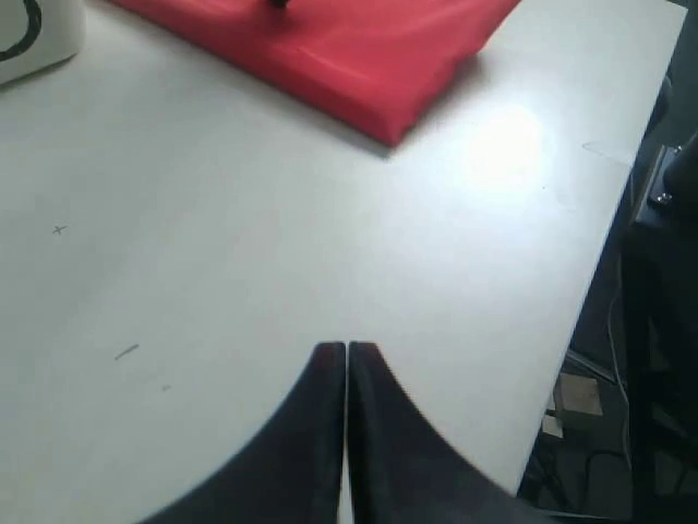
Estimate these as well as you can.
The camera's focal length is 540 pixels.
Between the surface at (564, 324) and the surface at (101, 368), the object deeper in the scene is the surface at (564, 324).
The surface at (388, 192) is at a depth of 41.2 cm.
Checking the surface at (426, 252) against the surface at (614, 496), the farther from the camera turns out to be the surface at (614, 496).
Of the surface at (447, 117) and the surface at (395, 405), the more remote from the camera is the surface at (447, 117).
